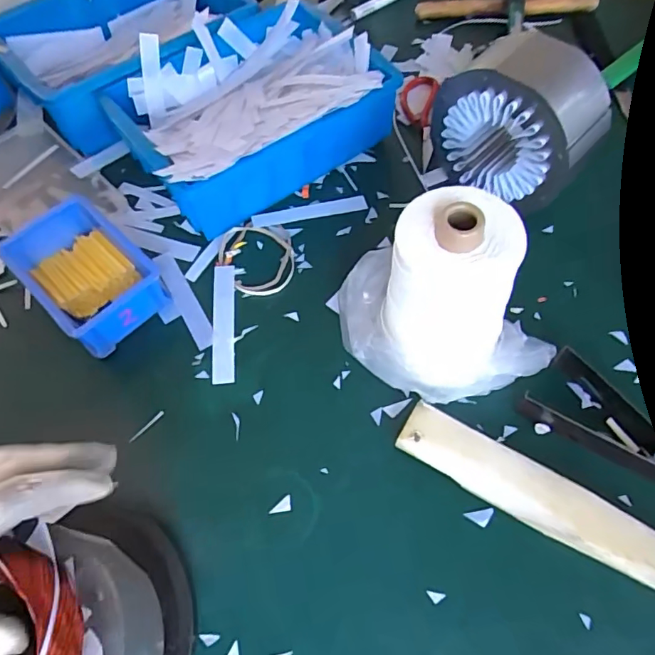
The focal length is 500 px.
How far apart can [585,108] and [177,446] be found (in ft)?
1.608

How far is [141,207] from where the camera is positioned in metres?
0.574

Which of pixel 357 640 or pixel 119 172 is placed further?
pixel 119 172

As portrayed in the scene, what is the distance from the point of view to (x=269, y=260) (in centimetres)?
53.2

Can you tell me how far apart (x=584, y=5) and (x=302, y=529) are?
78.5cm

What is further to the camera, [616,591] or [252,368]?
[252,368]

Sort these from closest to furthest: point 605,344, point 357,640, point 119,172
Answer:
point 357,640, point 605,344, point 119,172

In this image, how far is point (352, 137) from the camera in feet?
1.834

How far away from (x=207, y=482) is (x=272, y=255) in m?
0.239

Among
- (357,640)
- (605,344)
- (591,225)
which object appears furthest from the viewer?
(591,225)

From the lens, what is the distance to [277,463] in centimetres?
42.6

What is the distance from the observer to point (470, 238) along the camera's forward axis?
318 millimetres

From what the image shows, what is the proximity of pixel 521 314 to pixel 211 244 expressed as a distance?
0.324 m

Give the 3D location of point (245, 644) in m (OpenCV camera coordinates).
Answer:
(-0.060, 0.230, 0.366)

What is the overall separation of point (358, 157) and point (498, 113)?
18.4 cm

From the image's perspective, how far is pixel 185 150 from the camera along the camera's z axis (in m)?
0.496

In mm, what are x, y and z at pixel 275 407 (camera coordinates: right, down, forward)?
(-47, 72, 456)

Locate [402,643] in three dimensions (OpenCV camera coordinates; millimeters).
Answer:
(54, 226, 360)

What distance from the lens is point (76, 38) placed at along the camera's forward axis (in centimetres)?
66.3

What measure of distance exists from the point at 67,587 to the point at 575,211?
1.856 feet

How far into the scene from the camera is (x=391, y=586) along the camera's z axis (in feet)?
1.243

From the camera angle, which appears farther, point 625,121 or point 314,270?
point 625,121

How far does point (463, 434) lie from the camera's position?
400 mm
